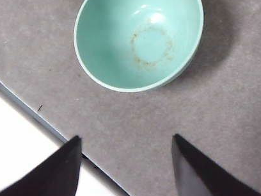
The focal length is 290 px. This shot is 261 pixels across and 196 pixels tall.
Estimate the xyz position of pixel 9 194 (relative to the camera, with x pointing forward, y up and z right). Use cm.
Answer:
(8.0, -2.6, -3.3)

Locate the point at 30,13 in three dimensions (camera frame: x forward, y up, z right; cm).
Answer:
(36.5, 10.9, -12.9)

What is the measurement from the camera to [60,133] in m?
0.321

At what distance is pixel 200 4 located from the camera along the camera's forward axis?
0.239 metres

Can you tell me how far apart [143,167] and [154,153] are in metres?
0.017

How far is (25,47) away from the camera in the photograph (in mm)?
358

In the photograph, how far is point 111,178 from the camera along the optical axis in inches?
11.54

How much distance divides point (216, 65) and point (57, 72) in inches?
7.03

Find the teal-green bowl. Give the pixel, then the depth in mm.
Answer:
[138, 28], 305 mm

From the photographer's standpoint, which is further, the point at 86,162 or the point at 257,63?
the point at 86,162

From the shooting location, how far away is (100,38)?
0.955 feet

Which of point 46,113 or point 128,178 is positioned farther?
point 46,113

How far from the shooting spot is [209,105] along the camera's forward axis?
27.1 cm

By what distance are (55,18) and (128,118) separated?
0.160 metres

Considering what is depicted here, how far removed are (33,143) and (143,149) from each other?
0.130 meters

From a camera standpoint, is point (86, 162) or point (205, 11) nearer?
point (205, 11)

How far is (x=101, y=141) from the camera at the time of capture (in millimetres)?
302

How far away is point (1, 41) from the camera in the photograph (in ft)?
1.227
